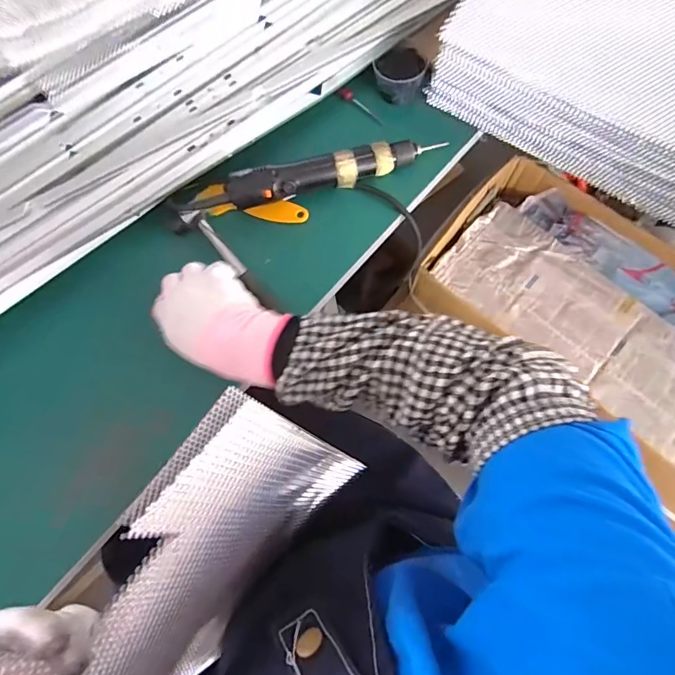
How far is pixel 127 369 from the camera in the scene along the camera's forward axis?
575mm

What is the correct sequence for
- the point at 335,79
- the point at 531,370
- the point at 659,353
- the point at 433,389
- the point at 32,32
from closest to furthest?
the point at 531,370, the point at 433,389, the point at 32,32, the point at 335,79, the point at 659,353

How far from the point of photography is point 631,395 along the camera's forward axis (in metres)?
0.594

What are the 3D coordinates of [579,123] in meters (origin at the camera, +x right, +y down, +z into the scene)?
(0.272, -0.240, 0.475)

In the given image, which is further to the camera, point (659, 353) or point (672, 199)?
point (659, 353)

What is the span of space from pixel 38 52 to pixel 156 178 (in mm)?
142

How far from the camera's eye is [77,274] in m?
0.494

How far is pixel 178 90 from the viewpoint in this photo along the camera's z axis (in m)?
0.469

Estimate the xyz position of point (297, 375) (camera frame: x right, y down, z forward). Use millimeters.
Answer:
(-32, 30, 348)

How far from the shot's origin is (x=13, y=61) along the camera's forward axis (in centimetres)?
39.4

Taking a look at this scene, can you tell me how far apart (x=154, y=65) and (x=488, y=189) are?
471 mm

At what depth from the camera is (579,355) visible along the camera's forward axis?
61.4 cm

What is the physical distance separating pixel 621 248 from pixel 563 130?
0.252 metres

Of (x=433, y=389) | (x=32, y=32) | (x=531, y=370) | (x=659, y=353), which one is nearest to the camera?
(x=531, y=370)

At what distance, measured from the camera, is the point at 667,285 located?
0.636 meters

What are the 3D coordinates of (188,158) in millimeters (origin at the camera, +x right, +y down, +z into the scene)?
(-163, -196, 471)

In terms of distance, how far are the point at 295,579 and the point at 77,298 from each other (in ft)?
1.305

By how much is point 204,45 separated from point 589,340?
0.624m

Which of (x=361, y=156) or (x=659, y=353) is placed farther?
(x=659, y=353)

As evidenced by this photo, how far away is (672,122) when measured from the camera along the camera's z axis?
17.10 inches

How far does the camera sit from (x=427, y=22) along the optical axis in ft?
1.674

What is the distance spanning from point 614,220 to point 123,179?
665 millimetres

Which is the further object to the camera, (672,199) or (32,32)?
(672,199)
